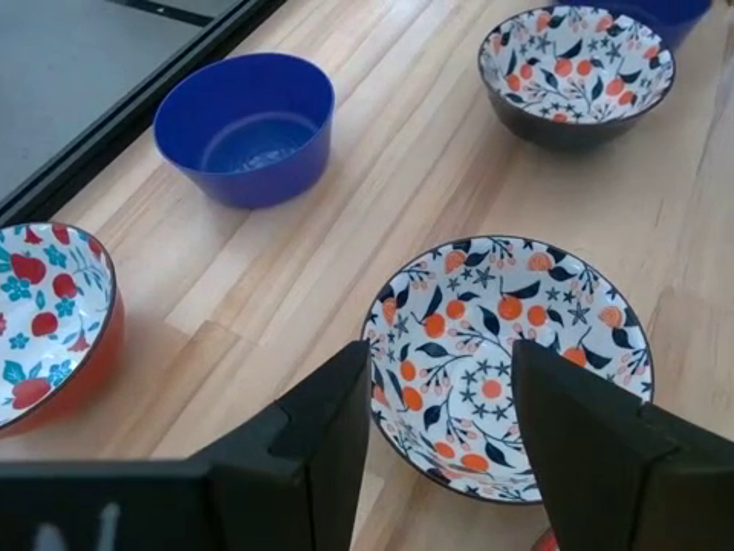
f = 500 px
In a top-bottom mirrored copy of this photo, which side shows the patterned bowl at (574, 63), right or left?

Right.

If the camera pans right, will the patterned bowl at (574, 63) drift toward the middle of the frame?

Yes.

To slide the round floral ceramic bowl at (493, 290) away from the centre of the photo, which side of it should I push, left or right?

Left.

